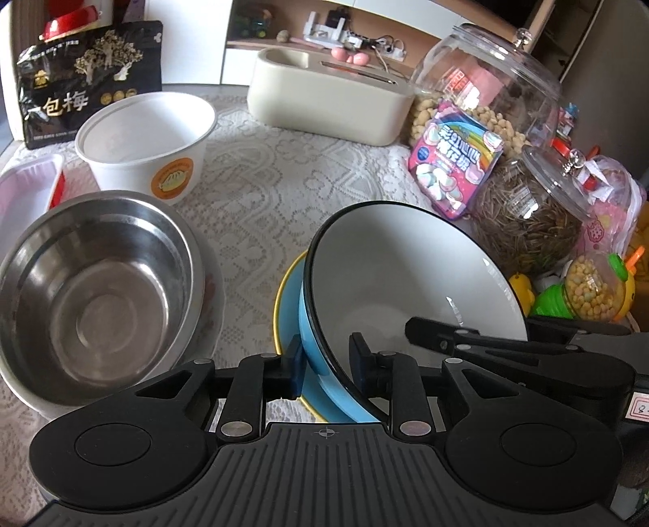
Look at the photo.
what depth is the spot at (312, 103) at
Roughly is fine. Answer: 38cm
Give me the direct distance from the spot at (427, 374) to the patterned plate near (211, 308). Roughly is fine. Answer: 14cm
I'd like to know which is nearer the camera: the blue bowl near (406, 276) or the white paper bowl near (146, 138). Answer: the blue bowl
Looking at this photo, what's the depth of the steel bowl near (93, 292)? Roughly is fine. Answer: 20cm
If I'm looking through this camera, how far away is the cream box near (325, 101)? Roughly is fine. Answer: 38cm
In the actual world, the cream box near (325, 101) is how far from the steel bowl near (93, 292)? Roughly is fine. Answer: 36cm
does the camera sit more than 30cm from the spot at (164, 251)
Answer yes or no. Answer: no
